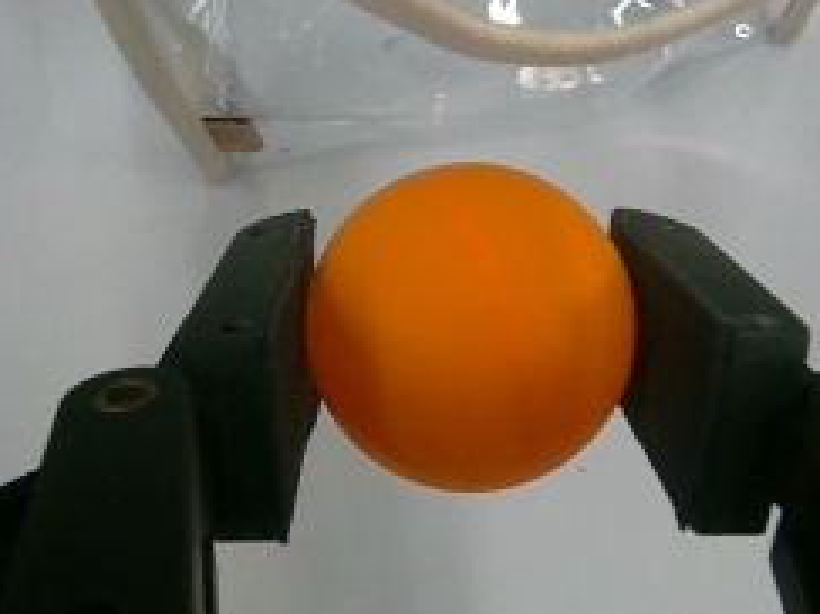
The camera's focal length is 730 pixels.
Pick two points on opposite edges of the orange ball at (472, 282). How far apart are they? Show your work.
Real span ~ 4.4 cm
Opposite edges: (472, 163), (472, 490)
Apparent span = 490 - 163 = 327 px
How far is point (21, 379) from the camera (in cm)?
31.9
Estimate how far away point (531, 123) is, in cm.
30.4
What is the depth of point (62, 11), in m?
0.327
